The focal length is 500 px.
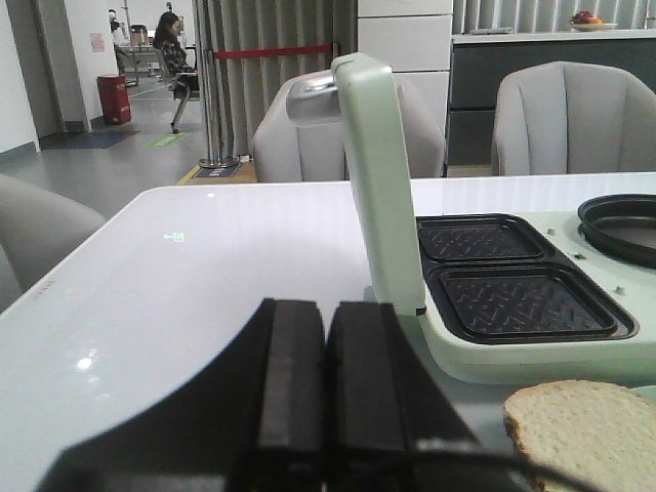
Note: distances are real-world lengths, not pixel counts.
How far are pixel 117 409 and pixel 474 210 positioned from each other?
568mm

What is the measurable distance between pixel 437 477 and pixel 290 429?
0.071 feet

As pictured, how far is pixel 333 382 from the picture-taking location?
0.284 ft

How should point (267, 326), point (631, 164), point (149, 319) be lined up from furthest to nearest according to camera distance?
point (631, 164) → point (149, 319) → point (267, 326)

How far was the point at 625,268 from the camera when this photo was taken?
1.461ft

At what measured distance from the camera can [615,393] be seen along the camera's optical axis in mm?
329

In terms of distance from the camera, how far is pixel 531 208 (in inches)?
30.59

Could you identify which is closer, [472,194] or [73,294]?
[73,294]

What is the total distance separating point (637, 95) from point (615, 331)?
3.904ft

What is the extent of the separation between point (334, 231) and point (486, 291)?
31.6 cm

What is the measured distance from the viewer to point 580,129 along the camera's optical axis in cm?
136.9

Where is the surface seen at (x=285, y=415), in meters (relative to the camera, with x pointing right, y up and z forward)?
(-0.007, -0.030, 0.078)

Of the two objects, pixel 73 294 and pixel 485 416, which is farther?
pixel 73 294

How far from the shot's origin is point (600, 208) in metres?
0.557

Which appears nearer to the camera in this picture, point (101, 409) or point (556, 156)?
point (101, 409)

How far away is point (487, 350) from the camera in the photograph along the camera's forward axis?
0.346 m

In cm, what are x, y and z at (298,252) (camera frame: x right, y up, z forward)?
(-3.9, -3.8, 64.9)

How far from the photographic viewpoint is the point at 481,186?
89.3 centimetres

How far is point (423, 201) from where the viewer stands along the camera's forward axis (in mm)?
822

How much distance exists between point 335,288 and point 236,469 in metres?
0.496

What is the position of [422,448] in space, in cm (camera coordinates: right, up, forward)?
(1.3, -3.2, 7.1)

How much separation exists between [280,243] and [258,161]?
64.9 cm

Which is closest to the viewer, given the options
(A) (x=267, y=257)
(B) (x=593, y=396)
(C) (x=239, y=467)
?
(C) (x=239, y=467)
